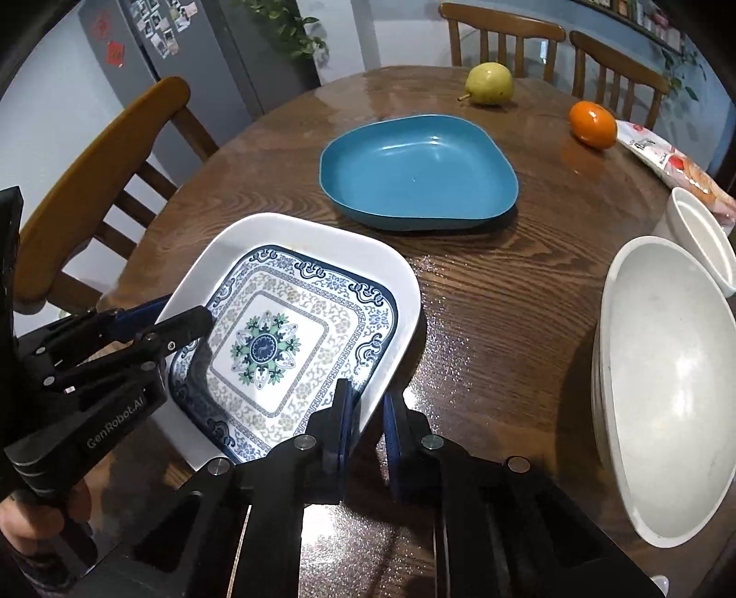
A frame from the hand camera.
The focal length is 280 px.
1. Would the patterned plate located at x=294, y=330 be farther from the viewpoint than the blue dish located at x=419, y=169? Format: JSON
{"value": false}
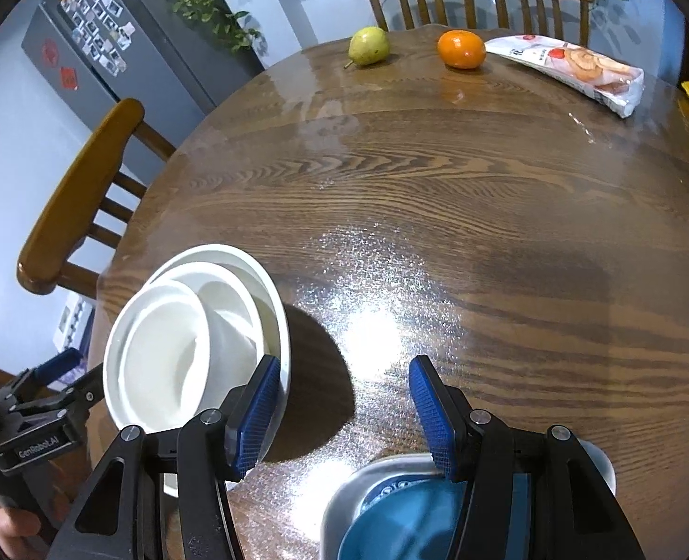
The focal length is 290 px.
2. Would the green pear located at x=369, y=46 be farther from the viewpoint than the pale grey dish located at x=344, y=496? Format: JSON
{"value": true}
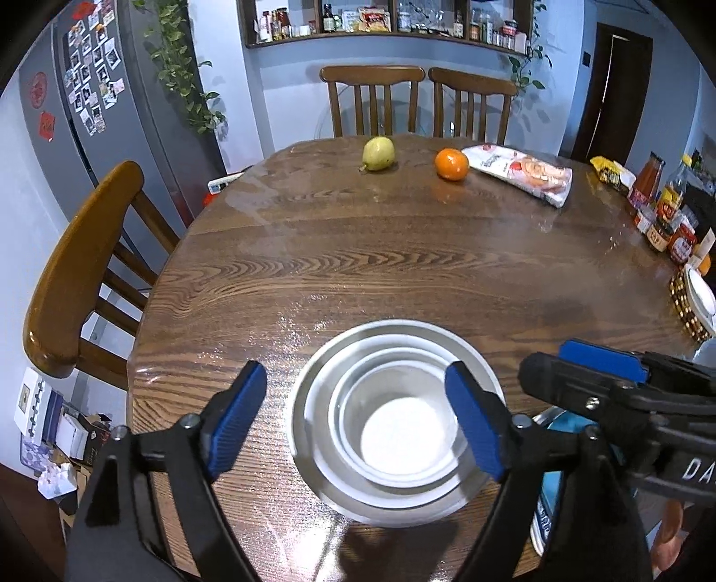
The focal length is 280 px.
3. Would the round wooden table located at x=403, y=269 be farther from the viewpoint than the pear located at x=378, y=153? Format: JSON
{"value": false}
